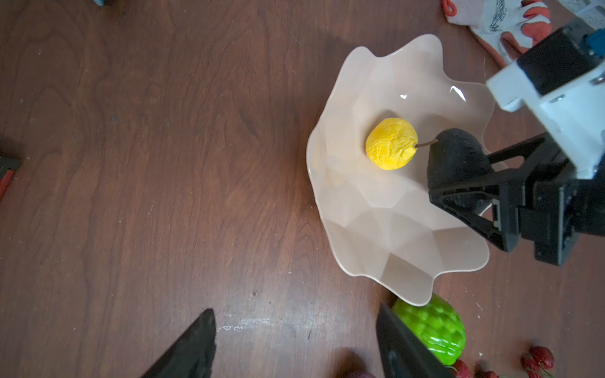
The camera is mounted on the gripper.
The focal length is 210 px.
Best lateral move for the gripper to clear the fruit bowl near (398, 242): left.
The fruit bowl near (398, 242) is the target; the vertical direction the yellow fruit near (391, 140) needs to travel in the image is down.
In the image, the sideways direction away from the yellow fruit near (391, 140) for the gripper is left.
